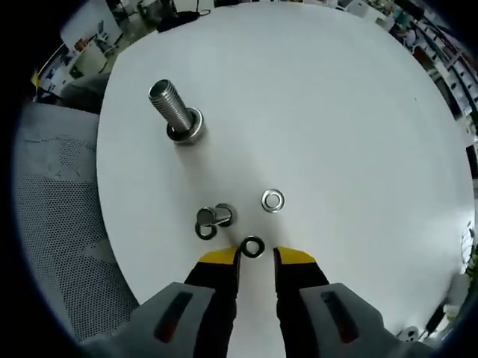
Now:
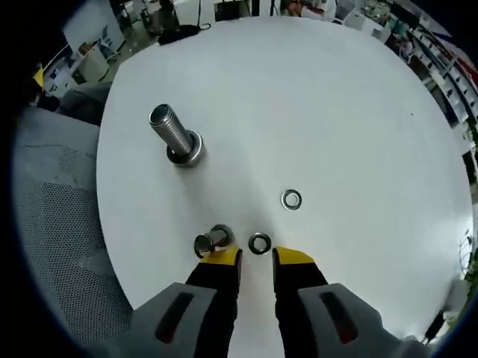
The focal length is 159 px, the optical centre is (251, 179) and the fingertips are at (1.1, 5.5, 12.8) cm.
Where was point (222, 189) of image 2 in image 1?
[224, 166]
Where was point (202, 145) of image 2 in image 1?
[203, 121]
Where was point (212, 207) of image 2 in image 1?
[213, 186]
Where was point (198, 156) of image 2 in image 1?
[198, 133]
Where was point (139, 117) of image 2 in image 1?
[140, 100]
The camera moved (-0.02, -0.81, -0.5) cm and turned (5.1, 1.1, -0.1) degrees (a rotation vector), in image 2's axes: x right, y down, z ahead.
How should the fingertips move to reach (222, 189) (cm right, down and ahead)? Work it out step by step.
Same point in image 1: (224, 166)
Lens distortion: small
Without the rotation = (224, 166) rotated by (-5.1, -1.1, 0.1) degrees = (221, 180)
Disparity in y = 180 - 189 = -9 px, too small to triangulate
Depth by eye ~ 14.0 cm
Right of the camera = (x - centre x) * depth / focal length = (222 - 251) * 14.0 / 159 = -2.6 cm
Down from the camera = (y - centre y) * depth / focal length = (189 - 179) * 14.0 / 159 = 0.9 cm
From the fingertips = (right, down, depth) - fingertips = (-2.6, 0.9, 14.0) - (1.1, 5.5, 12.8) = (-3.7, -4.6, 1.2) cm
Is that point where the fingertips would close? no
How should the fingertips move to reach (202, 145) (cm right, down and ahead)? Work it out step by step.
Same point in image 1: (203, 121)
Lens distortion: small
Without the rotation = (203, 121) rotated by (-5.1, -1.1, 0.1) degrees = (201, 136)
Disparity in y = 136 - 145 = -9 px, too small to triangulate
Depth by eye ~ 13.6 cm
Right of the camera ~ -4.4 cm
Down from the camera ~ -3.1 cm
From the fingertips = (right, down, depth) - fingertips = (-4.4, -3.1, 13.6) - (1.1, 5.5, 12.8) = (-5.5, -8.6, 0.8) cm
Is that point where the fingertips would close? no
